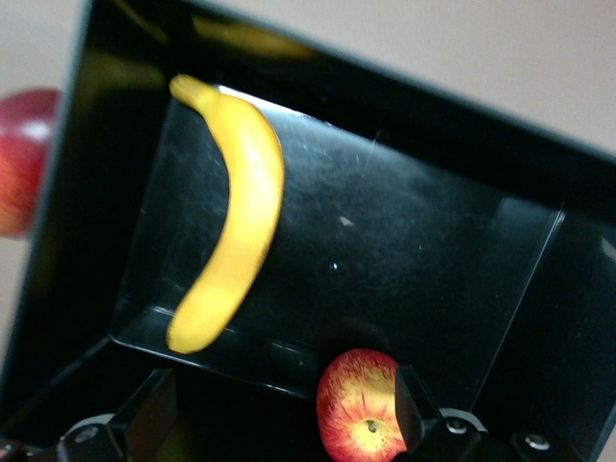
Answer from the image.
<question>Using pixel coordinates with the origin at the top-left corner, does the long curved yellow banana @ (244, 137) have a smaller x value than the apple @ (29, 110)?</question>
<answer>no</answer>
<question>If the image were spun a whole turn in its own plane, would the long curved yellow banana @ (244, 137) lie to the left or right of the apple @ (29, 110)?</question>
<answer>right</answer>
